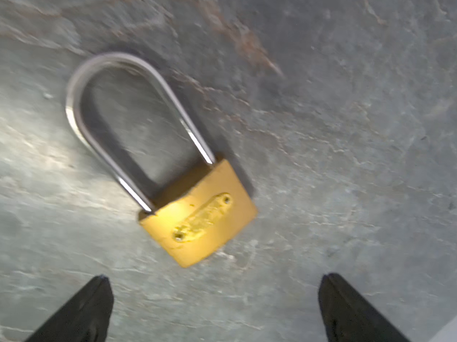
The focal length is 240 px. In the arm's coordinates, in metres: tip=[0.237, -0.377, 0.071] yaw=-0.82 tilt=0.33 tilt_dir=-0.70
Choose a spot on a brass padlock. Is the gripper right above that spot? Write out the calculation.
Brass padlock: at (205, 206)
Going straight down, the gripper lands at: (182, 218)
Offset right in the picture ≈ 0.013 m
Offset up in the picture ≈ 0.005 m
Picture right, in the arm's axes = (cos(yaw), sin(yaw)) = (cos(-0.82), sin(-0.82)) = (0.682, -0.731)
Picture up, in the arm's axes = (-sin(yaw), cos(yaw)) = (0.731, 0.682)
Move = offset right × picture right + offset up × picture up = 0.013 × (0.682, -0.731) + 0.005 × (0.731, 0.682) = (0.013, -0.006) m
Goal = tip + move = (0.237, -0.377) + (0.013, -0.006) = (0.250, -0.383) m
Distance to move = √(0.013² + (-0.006)²) = 0.014 m
Lined up (within 0.02 m)? 0.014 < 0.02, so yes
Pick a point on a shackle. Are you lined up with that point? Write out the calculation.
Shackle: at (123, 60)
Going straight down, the gripper lands at: (182, 218)
Offset right in the picture ≈ -0.019 m
Offset up in the picture ≈ 0.075 m
Picture right, in the arm's axes = (cos(yaw), sin(yaw)) = (cos(-0.82), sin(-0.82)) = (0.682, -0.731)
Picture up, in the arm's axes = (-sin(yaw), cos(yaw)) = (0.731, 0.682)
Move = offset right × picture right + offset up × picture up = -0.019 × (0.682, -0.731) + 0.075 × (0.731, 0.682) = (0.042, 0.065) m
Goal = tip + move = (0.237, -0.377) + (0.042, 0.065) = (0.279, -0.312) m
Distance to move = √(0.042² + 0.065²) = 0.077 m
Lined up (within 0.02 m)? 0.077 ≥ 0.02, so no
